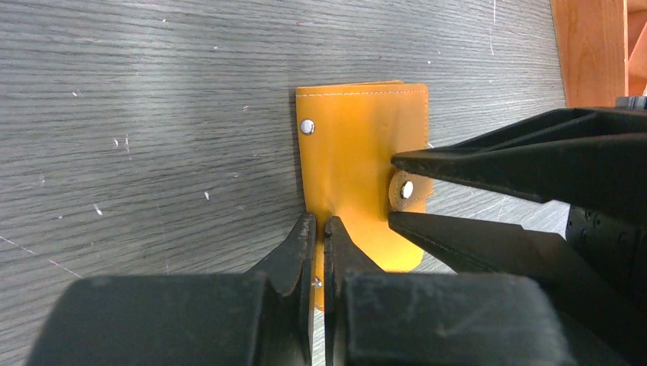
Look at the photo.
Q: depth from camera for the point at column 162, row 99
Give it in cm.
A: approximately 11.0 centimeters
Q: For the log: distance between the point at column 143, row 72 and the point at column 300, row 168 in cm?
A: approximately 7.1 centimeters
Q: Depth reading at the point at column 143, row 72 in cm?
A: approximately 10.5 centimeters
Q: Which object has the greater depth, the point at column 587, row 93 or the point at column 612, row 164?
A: the point at column 587, row 93
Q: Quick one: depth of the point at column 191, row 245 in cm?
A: approximately 12.4 centimeters
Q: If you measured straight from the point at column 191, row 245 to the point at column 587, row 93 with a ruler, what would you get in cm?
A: approximately 39.2 centimeters
